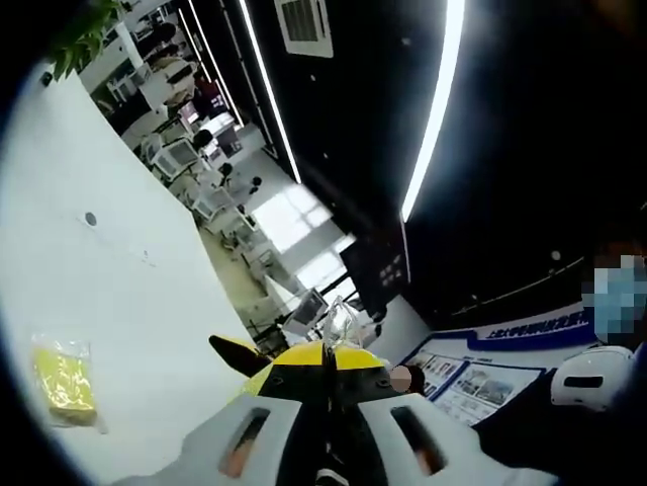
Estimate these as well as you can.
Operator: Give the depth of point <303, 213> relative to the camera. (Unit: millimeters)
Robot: 5591 mm
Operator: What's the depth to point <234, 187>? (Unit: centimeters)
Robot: 323 cm
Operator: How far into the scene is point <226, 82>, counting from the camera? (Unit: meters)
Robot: 4.23 m
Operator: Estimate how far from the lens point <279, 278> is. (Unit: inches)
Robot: 191 in
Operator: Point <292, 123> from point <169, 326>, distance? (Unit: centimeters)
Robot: 453 cm
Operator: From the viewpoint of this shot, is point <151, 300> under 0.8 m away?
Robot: Yes
